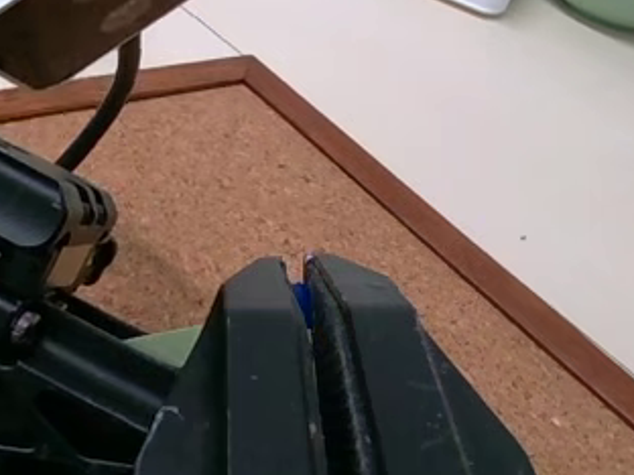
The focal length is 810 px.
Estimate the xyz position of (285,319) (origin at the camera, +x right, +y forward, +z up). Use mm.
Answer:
(-3, 78, -8)

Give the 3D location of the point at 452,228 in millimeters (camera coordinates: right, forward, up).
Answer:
(49, 304, 4)

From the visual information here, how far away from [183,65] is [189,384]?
0.280 metres

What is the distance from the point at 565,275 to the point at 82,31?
0.242 metres

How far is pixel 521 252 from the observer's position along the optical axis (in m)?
0.311

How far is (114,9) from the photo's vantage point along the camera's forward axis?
0.105 m

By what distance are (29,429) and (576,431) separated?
18.6cm

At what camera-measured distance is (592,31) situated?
54.7 cm

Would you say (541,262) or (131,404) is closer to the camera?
(131,404)

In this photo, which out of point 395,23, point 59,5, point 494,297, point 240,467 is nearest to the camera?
point 240,467

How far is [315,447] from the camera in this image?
0.065 m

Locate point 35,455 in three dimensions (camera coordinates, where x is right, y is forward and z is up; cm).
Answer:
(-3.6, 9.8, -2.8)

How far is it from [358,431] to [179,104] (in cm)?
26.4

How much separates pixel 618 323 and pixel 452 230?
66mm

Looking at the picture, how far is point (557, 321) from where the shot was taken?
280mm

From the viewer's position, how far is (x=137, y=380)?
4.06 inches

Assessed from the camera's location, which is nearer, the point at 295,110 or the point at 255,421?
the point at 255,421

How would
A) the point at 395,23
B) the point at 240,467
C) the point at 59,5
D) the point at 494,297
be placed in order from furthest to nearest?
the point at 395,23 → the point at 494,297 → the point at 59,5 → the point at 240,467

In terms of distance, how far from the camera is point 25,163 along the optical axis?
9.9cm

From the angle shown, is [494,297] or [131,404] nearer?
[131,404]

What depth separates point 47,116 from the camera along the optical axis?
0.918ft

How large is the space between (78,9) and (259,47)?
0.287 m

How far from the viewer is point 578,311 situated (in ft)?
0.962
